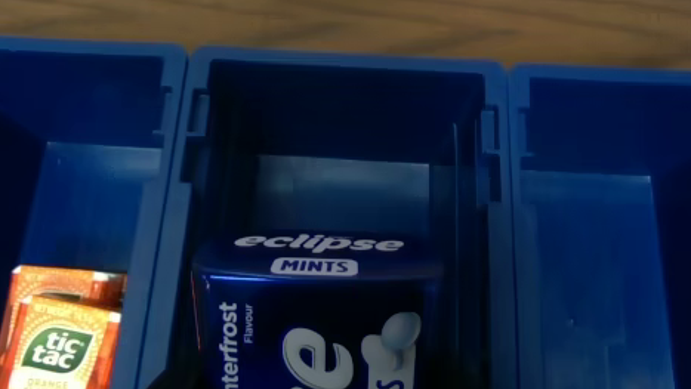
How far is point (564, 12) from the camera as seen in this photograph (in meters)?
0.256

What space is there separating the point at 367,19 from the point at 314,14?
0.092 feet

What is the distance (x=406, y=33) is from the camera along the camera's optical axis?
0.250 m

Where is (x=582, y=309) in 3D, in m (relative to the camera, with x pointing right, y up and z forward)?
(0.102, -0.050, 0.211)

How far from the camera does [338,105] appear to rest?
0.583ft

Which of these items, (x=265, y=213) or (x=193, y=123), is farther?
(x=265, y=213)

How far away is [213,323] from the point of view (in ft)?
0.229

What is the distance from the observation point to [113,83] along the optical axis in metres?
0.170

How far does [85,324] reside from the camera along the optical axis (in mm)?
164

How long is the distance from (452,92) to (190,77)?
0.283ft

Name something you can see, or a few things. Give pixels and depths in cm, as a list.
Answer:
- orange candy box (59, 357): 16.0 cm
- blue tray (348, 62): 15.5 cm

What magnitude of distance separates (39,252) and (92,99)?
73 millimetres

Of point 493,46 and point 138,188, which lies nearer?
point 138,188

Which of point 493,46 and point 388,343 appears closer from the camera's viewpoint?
point 388,343

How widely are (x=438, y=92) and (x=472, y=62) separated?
16 millimetres

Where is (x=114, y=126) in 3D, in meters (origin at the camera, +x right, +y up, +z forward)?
(-0.097, 0.029, 0.201)

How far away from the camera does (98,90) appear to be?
0.578 ft

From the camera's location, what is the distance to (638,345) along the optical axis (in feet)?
0.672
